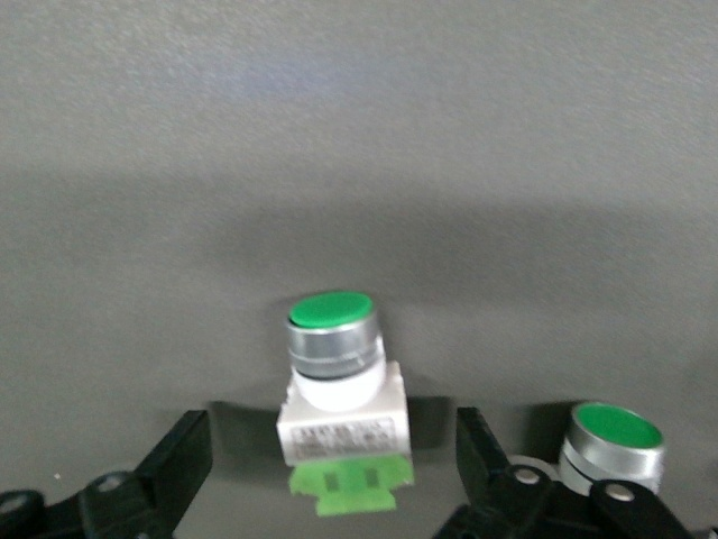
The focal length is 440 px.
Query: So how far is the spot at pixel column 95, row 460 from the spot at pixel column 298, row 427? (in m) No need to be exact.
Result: 0.09
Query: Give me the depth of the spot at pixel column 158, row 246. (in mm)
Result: 137
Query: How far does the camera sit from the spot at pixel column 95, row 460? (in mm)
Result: 162
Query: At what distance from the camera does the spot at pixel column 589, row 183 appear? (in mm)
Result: 130
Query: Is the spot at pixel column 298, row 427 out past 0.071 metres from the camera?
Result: Yes.
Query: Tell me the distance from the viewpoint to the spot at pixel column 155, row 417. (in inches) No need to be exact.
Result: 6
